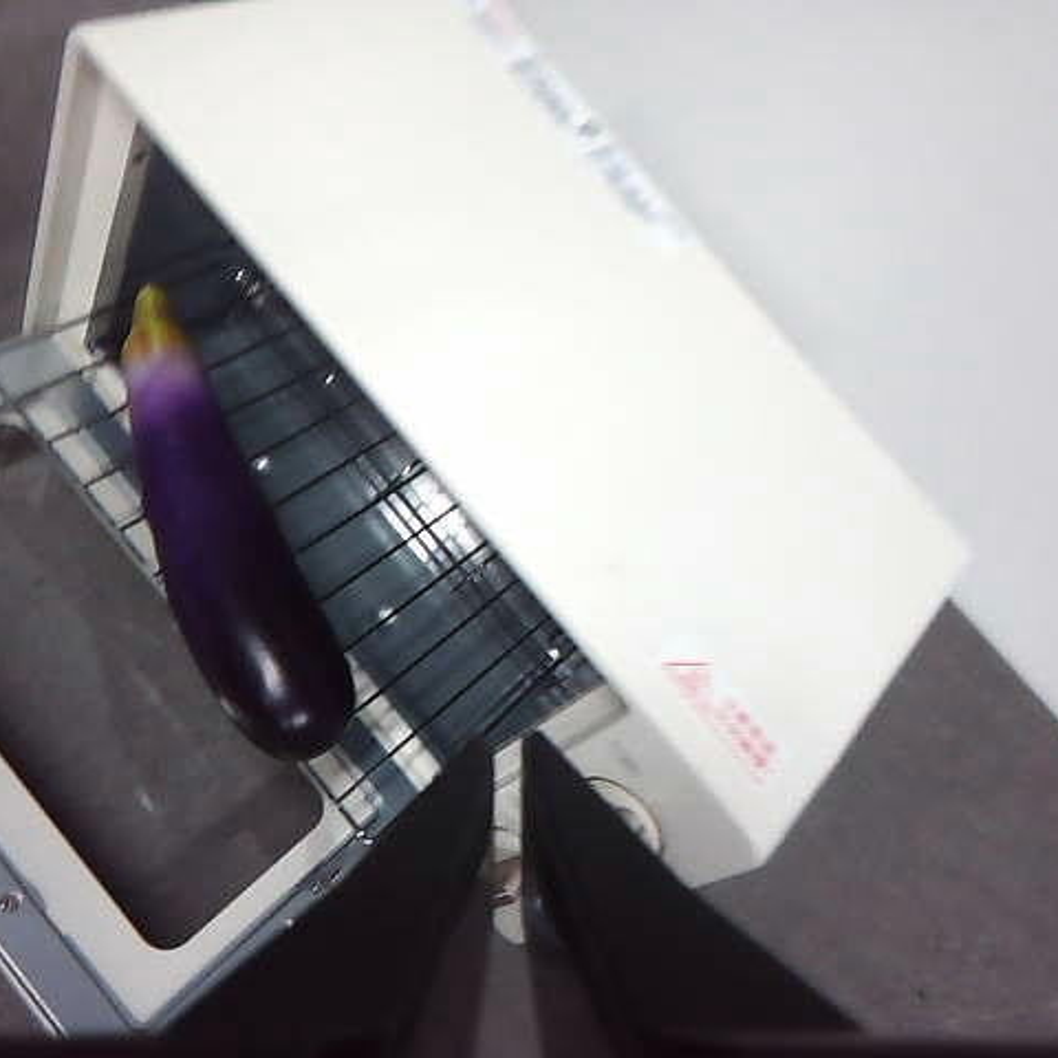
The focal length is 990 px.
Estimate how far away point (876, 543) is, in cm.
41.0
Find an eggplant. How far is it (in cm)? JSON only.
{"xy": [228, 552], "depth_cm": 35.7}
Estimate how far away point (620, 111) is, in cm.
73.8
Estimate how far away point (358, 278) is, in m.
0.342
